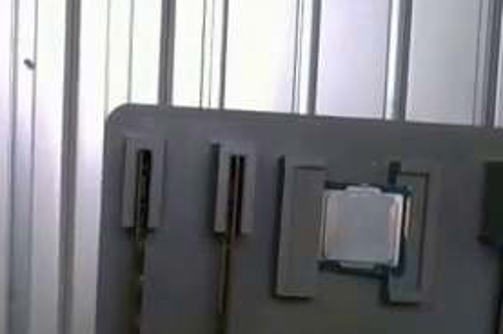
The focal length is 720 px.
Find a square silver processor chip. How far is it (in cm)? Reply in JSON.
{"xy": [367, 229], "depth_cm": 29.2}
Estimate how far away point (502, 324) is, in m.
0.30
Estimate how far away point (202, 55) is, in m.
0.30
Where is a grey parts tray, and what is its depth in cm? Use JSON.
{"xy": [335, 166], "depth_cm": 29.7}
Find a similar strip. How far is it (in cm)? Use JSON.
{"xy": [138, 316], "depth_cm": 29.8}
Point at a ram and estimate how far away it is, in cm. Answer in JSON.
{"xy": [220, 316], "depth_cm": 29.9}
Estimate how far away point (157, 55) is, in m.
0.30
